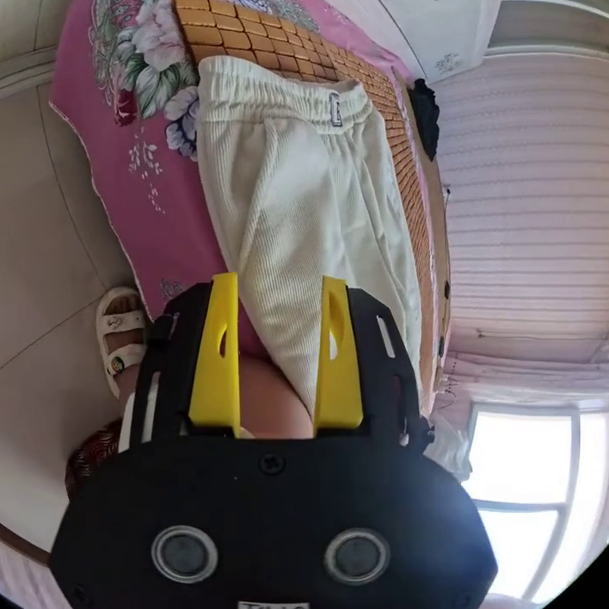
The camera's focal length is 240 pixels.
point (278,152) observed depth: 144 mm.
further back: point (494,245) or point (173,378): Point (494,245).
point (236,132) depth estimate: 132 mm.
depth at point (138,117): 123 mm.
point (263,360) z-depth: 212 mm.
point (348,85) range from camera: 237 mm.
